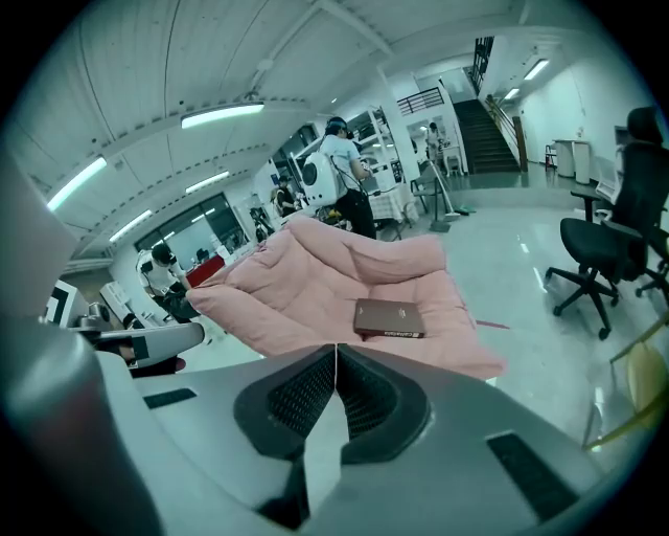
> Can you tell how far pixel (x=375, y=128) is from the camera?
roughly 177cm
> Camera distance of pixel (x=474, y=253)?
roughly 121cm
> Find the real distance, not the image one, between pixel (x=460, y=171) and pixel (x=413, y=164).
roughly 198cm
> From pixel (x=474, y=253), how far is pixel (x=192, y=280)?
roughly 395cm
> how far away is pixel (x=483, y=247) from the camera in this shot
roughly 121cm
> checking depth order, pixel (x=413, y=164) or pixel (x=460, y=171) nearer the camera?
pixel (x=413, y=164)
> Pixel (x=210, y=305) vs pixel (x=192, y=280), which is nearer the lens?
pixel (x=210, y=305)
